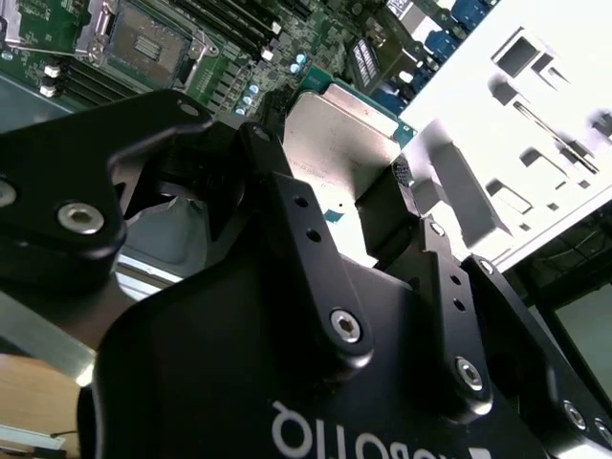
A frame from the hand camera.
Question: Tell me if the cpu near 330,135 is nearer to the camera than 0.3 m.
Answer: Yep.

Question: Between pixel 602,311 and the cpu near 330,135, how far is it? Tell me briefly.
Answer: About 1.603 m, straight-line.

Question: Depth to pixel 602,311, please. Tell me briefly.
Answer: Depth: 1.318 m.

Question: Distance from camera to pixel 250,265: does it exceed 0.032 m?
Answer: Yep.

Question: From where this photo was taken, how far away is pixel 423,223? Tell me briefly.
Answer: About 0.125 m.

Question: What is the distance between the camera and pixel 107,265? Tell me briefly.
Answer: Depth: 0.065 m.

